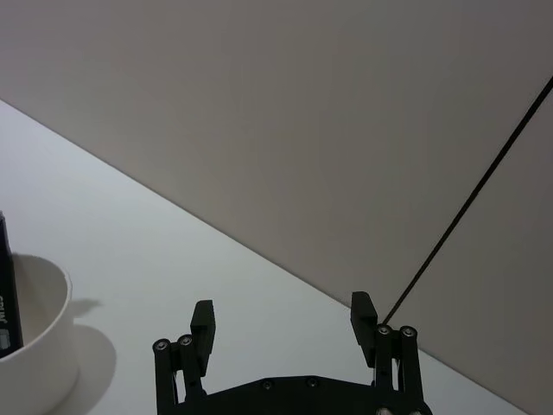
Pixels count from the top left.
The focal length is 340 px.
range the cup at pixel (34, 354) to the surface at (216, 110): 26.0cm.
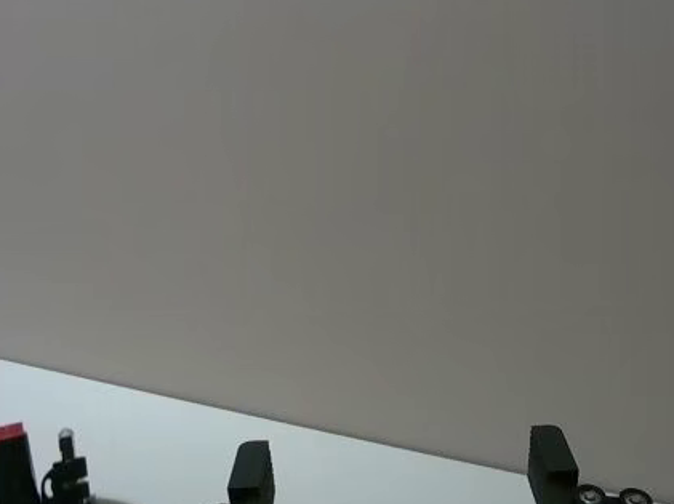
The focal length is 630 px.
range the surface at (455, 455) to the surface at (84, 279): 31.5cm.
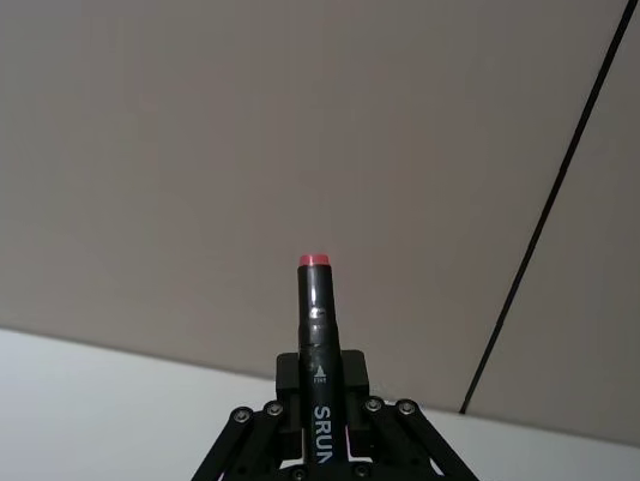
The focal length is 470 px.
range the marker at pixel (317, 300) to the surface at (101, 22): 18.2cm.
